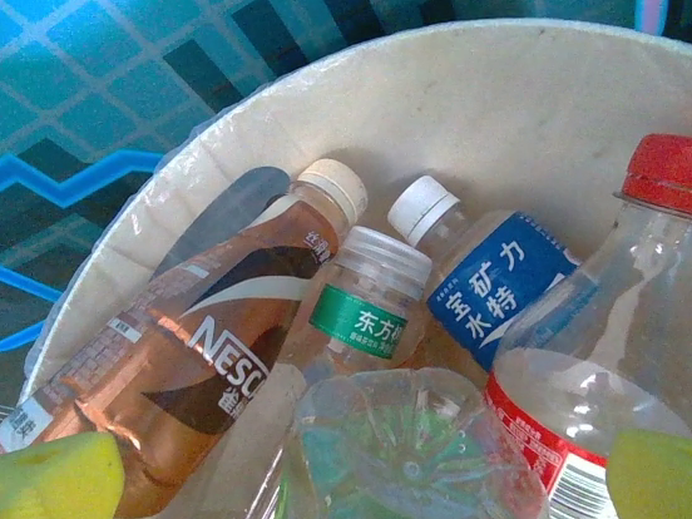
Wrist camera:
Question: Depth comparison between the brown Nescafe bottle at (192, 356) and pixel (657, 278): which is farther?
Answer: The brown Nescafe bottle at (192, 356)

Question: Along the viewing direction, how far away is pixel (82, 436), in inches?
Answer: 3.4 in

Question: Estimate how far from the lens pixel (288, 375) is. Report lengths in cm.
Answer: 20.3 cm

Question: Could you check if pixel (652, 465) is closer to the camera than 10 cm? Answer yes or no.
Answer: Yes

